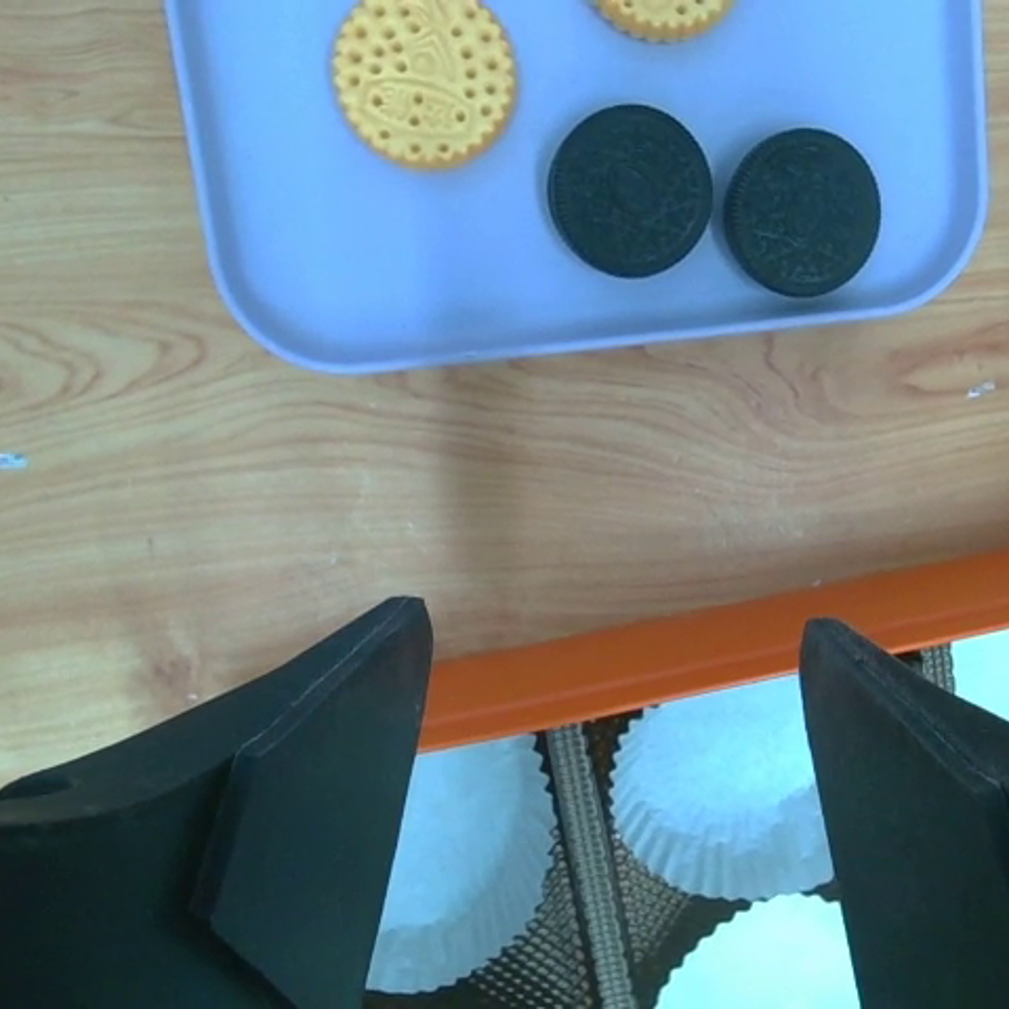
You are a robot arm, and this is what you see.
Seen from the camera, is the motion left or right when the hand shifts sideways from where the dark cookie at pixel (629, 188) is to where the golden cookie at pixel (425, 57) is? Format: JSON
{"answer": "left"}
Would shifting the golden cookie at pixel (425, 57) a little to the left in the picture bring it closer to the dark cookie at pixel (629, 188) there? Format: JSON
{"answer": "no"}
